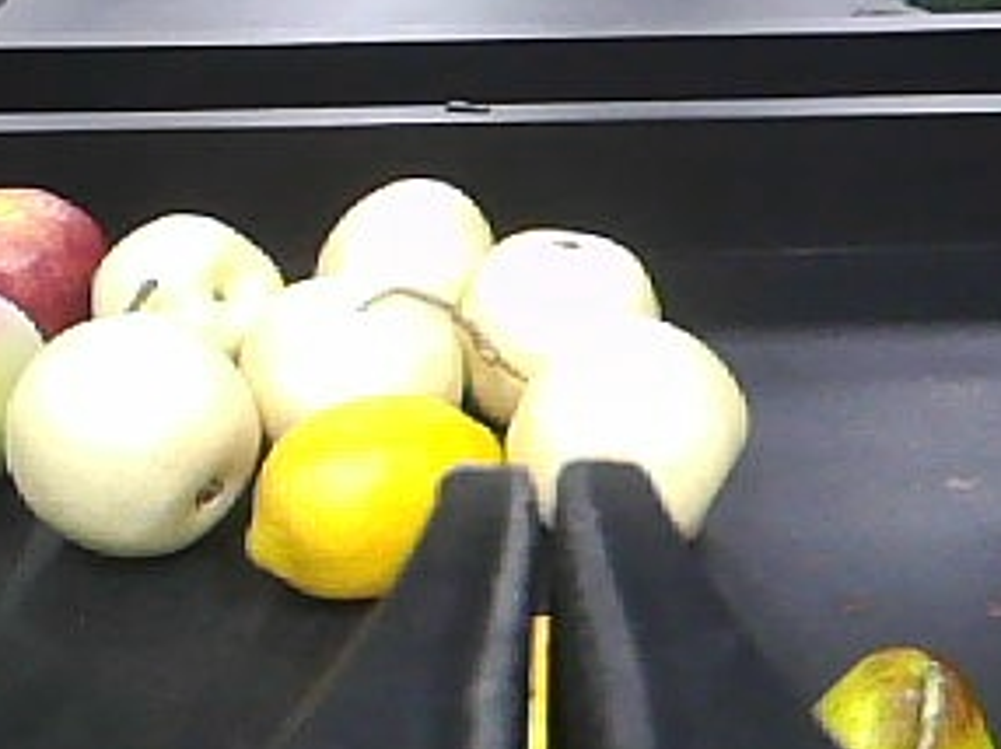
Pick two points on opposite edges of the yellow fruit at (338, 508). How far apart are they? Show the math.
Physical size ≈ 7.7 cm
Opposite edges: (281, 576), (433, 397)
Size in pixels = √((433 − 281)² + (576 − 397)²) = 235 px
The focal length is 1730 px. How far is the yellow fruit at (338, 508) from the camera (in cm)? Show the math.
Depth = focal length × physical size / size in pixels = 1730 × 7.7 / 235 = 56.7 cm
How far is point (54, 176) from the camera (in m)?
0.82
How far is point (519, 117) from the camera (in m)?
0.82
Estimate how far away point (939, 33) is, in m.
0.92
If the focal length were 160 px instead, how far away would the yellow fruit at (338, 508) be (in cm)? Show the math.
Depth = focal length × physical size / size in pixels = 160 × 7.7 / 235 = 5.2 cm
